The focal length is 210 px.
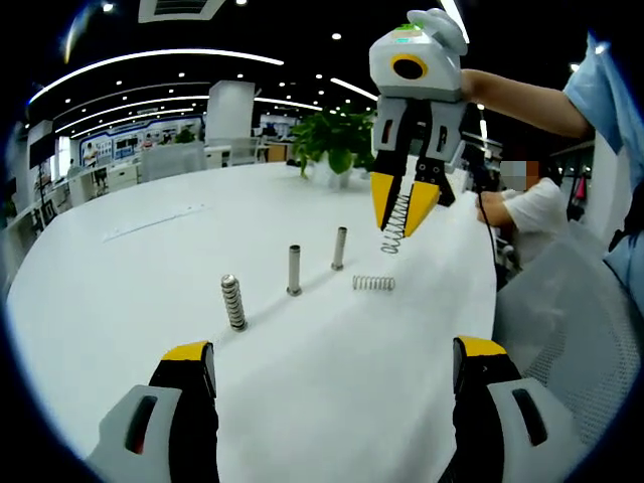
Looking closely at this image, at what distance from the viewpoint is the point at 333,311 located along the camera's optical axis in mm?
222

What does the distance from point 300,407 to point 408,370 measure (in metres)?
0.099

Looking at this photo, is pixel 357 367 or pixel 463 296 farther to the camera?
pixel 463 296

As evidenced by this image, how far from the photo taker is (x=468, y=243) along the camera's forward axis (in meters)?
0.444

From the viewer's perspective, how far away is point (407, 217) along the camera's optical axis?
6.53 inches

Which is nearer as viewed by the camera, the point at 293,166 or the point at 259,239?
the point at 259,239

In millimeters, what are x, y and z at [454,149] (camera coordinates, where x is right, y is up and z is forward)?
(99, 77, 139)

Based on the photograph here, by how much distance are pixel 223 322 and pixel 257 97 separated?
665.9cm

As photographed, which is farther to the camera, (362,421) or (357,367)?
(357,367)

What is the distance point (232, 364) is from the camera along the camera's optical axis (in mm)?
146

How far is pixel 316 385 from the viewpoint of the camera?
0.468 feet

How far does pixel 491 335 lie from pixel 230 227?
1.470ft

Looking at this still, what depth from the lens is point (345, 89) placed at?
16.005 ft

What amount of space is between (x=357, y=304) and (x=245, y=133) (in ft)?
18.206

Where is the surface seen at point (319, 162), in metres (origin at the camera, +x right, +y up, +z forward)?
(-0.040, 0.286, 0.706)

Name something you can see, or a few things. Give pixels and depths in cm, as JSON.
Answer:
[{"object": "loose spring", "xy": [372, 285], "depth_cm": 26.8}]

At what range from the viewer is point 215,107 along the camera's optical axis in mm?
3795

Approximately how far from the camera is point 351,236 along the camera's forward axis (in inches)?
15.36
